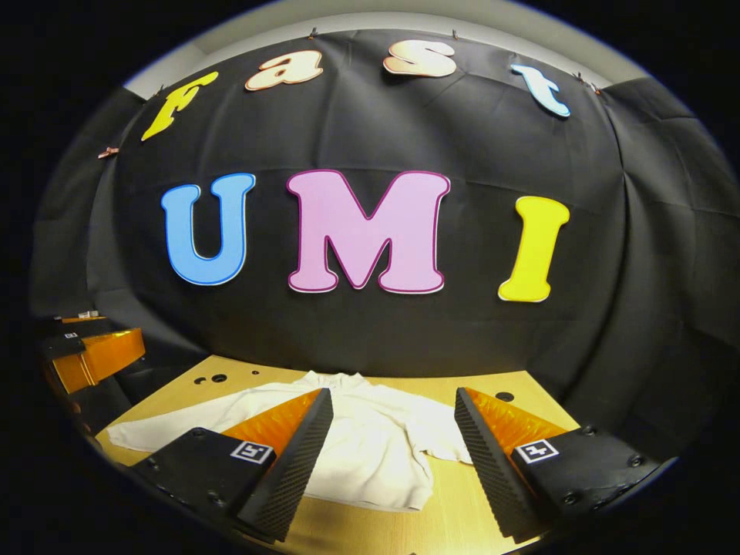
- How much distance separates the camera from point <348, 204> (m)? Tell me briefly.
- Point <348, 204> sits 0.534m from the camera.
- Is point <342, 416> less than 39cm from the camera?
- No.
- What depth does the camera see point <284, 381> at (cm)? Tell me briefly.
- The z-distance from the camera to point <284, 381> is 65.4cm.
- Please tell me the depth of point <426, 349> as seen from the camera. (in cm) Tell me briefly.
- From where the picture was taken, point <426, 349> is about 64.9cm away.
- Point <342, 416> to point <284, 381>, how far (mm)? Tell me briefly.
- distance from point <342, 416> to point <284, 381> is roughly 247mm
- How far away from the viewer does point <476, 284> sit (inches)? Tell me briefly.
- Along the camera's viewing axis, point <476, 284> is 22.9in out.
